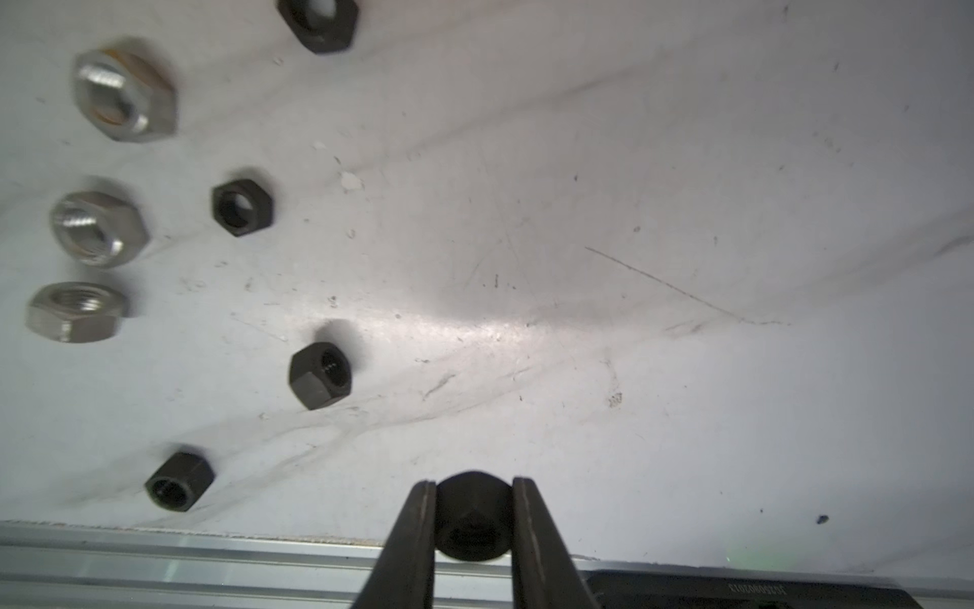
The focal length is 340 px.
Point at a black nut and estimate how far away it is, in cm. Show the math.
Pixel: (319, 379)
Opposite edges: (306, 347), (333, 403)
Size in the image = √((333 - 306)² + (403 - 347)²) = 62 px
True size ≈ 2.4 cm
Distance from the camera = focal length × true size / size in the image = 340 × 2.4 / 62 = 13.2 cm
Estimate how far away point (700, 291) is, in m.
0.14
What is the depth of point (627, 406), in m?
0.16
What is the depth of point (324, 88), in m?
0.12
